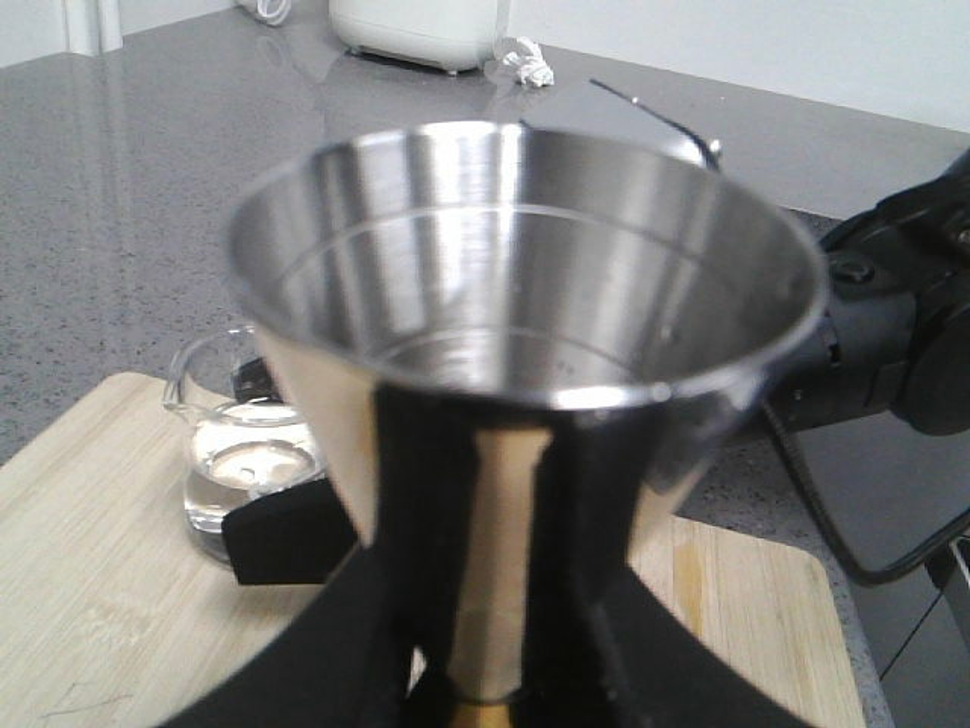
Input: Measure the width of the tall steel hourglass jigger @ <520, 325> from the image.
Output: I'd put it at 0.051 meters.
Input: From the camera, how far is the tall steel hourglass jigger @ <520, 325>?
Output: It's 0.115 meters away.
